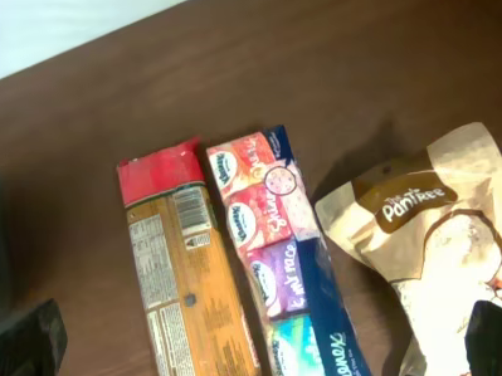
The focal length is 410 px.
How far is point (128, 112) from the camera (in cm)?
47.5
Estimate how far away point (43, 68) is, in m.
0.528
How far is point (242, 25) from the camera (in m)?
0.502
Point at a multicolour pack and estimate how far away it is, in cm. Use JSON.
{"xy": [322, 371], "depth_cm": 27.7}
